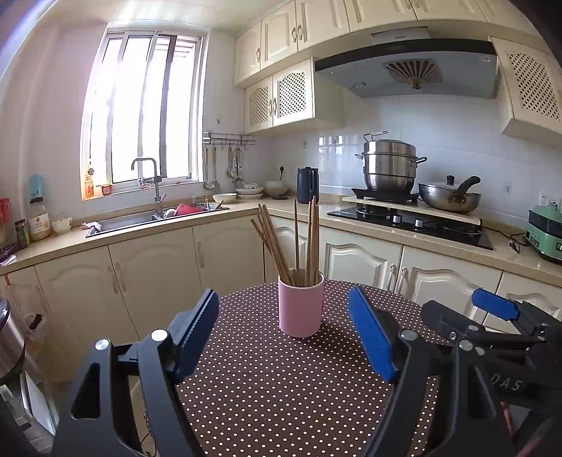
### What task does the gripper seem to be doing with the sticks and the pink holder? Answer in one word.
Inserting

### Tell me: the pink cup at (301, 307) or the wok at (450, 199), which is nearer the camera? Tell me briefly.
That's the pink cup.

### Does the round dotted table at (281, 397) lie farther from the camera than the dark kettle at (307, 184)? (yes/no)
No.

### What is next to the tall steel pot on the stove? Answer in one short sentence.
A wide pan with a lid and a black knob is next to the tall steel pot.

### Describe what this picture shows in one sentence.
A black gripper with blue-padded fingers faces a pink holder of thin brown sticks on a dotted table, in a kitchen with cream cabinets, a sink and a stove.

